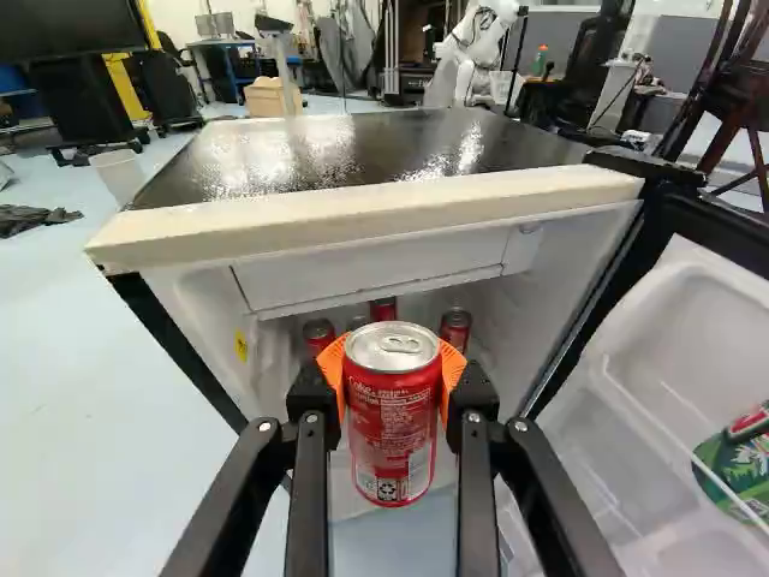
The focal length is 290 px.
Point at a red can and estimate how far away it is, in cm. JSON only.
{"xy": [391, 367], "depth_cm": 14.4}
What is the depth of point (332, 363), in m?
0.16
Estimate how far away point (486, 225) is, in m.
0.24
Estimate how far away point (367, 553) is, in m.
0.64
